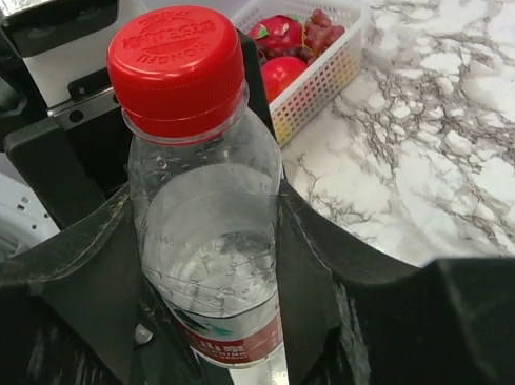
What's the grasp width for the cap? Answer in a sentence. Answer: Edge to edge, the cap spans 31 mm.
